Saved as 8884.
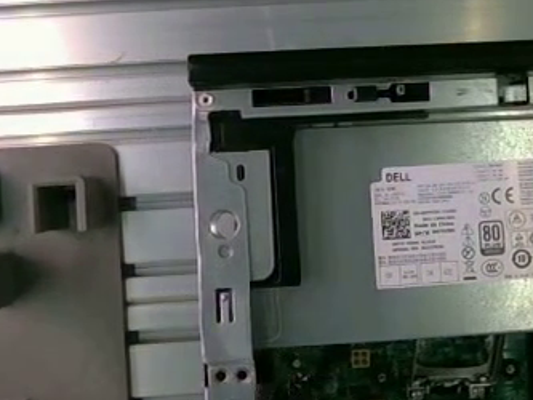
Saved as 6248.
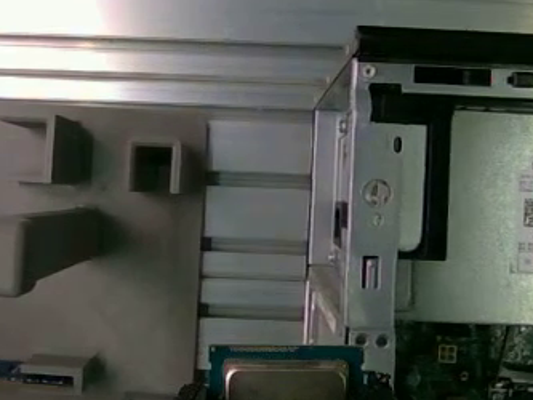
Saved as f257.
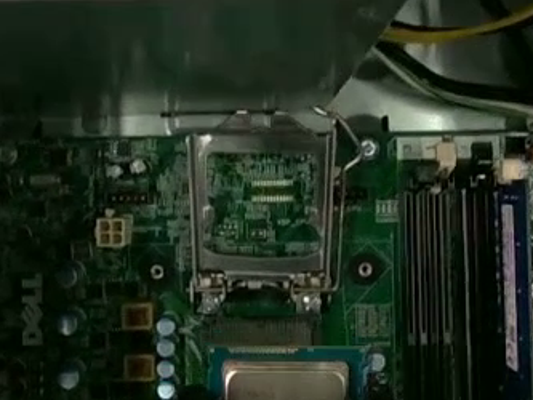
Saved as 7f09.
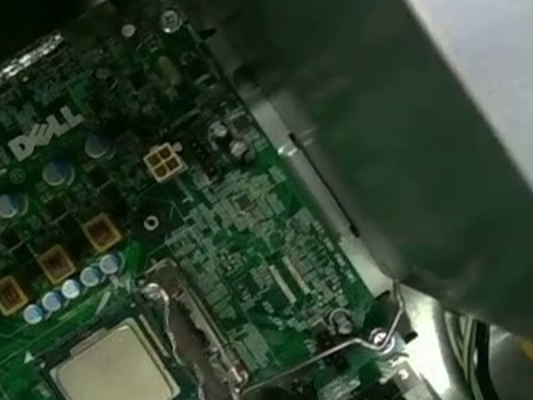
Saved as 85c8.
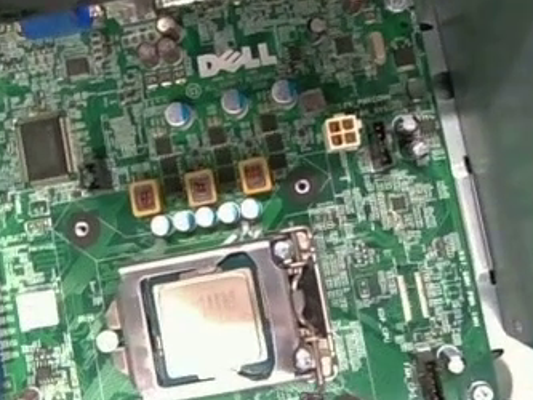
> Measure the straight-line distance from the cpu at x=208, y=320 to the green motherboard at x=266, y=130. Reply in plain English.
Taking depth into account, the cpu at x=208, y=320 and the green motherboard at x=266, y=130 are 65 mm apart.
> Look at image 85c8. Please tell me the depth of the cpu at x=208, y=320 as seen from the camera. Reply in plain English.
In camera coordinates, the cpu at x=208, y=320 has a depth of 205 mm.
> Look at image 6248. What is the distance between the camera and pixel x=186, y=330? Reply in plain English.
The depth at pixel x=186, y=330 is 382 mm.
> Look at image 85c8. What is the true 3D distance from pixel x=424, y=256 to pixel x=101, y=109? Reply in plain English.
The direct distance between pixel x=424, y=256 and pixel x=101, y=109 works out to 119 mm.
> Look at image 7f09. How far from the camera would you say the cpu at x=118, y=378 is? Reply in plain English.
From where the picture was taken, the cpu at x=118, y=378 is about 210 mm away.
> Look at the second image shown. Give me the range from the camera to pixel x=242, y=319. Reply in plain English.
From where the picture was taken, pixel x=242, y=319 is about 387 mm away.
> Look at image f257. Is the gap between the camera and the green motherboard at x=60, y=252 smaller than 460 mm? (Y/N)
Y
